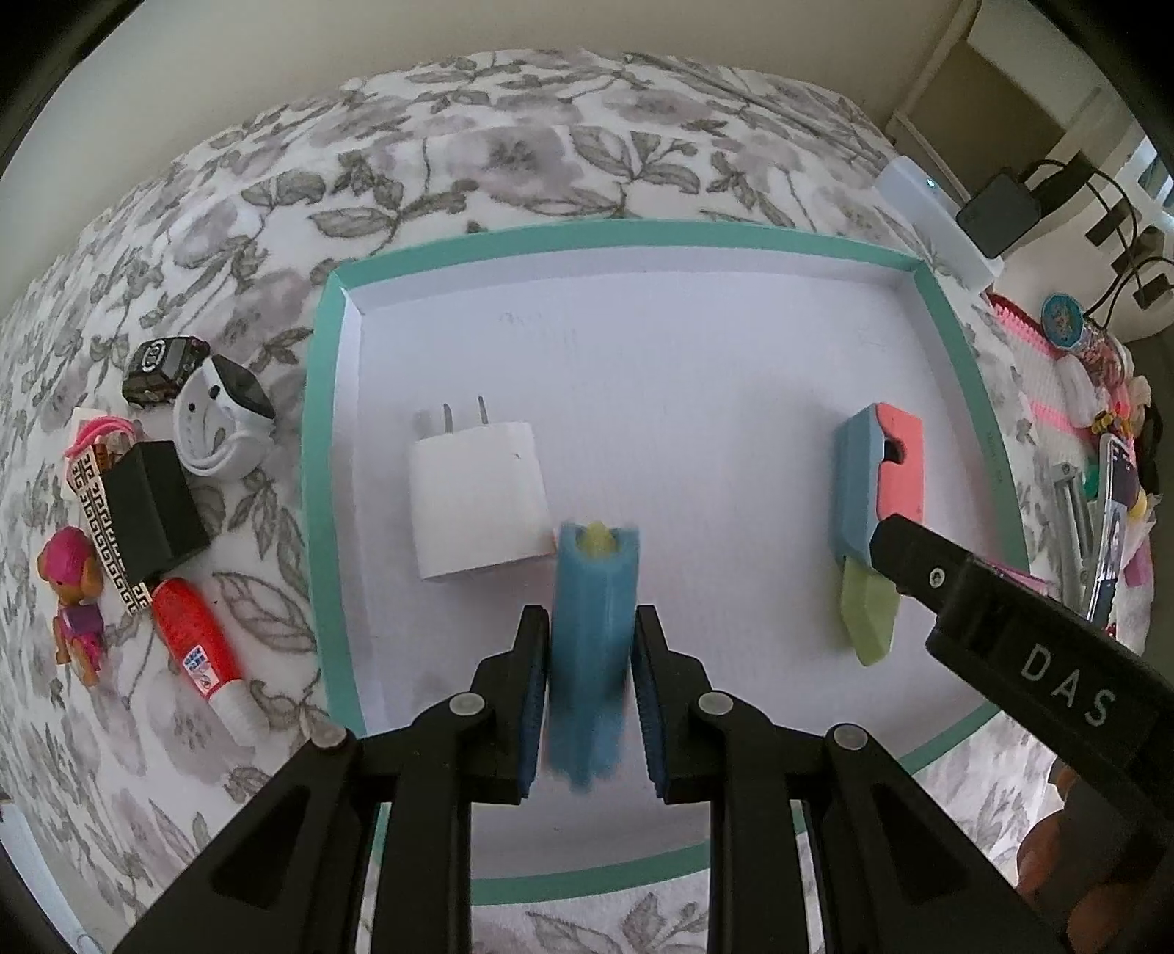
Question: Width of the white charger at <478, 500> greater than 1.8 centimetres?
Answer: Yep

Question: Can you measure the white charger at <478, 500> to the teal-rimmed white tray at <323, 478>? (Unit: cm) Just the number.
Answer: 5.7

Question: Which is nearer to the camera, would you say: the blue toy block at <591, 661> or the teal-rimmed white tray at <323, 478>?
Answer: blue toy block

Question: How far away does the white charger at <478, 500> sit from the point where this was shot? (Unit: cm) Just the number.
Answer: 12.7

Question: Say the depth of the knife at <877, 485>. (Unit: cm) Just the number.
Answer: 14.6

